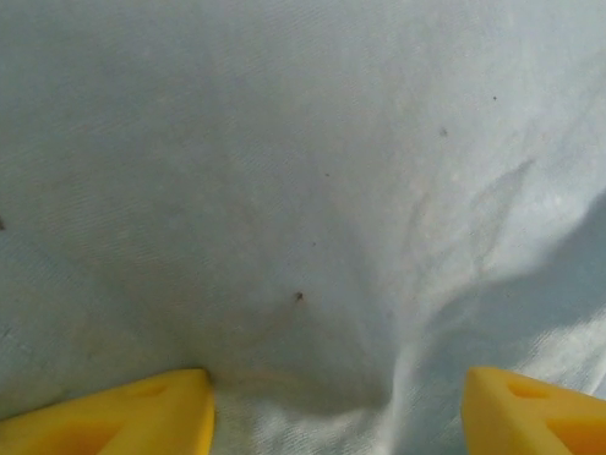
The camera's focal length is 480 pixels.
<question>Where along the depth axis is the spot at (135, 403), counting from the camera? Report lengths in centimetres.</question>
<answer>7.7 cm, roughly.</answer>
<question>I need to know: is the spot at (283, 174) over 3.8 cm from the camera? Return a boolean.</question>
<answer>True</answer>
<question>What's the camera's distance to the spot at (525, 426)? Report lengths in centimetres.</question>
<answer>6.6 cm or so.</answer>
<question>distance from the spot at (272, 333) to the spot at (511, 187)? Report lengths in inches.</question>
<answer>That's roughly 2.6 in.</answer>
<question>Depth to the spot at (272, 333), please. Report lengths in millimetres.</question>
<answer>Depth: 96 mm.</answer>
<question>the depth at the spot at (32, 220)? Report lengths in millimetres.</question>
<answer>The depth is 76 mm.</answer>
